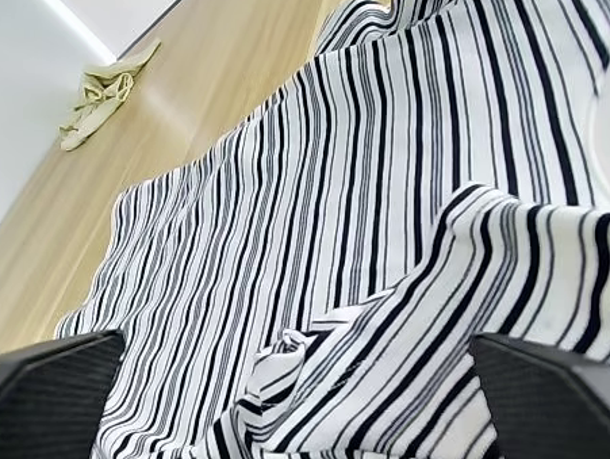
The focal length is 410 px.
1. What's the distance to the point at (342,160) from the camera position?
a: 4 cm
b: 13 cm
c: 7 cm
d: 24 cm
d: 24 cm
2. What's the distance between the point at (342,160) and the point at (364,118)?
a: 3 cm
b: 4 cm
a: 3 cm
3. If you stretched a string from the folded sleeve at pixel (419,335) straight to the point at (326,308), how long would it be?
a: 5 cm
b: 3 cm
a: 5 cm
